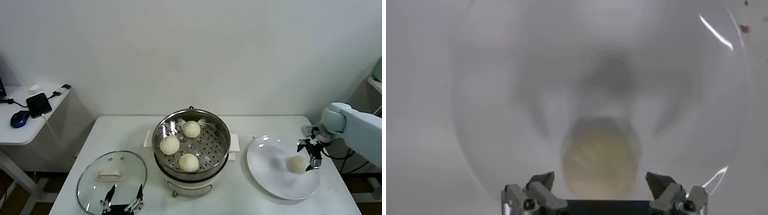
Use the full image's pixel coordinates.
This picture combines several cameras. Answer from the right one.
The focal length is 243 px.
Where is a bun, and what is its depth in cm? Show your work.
Pixel: (599, 156)
Opposite edges: (562, 163), (637, 163)
Apparent size = 637 - 562 = 75 px
Physical size ≈ 8.5 cm
Distance = focal length × physical size / apparent size = 243 × 8.5 / 75 = 27.5 cm
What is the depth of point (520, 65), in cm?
25.7
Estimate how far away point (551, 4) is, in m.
0.253
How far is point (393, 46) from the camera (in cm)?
25.3
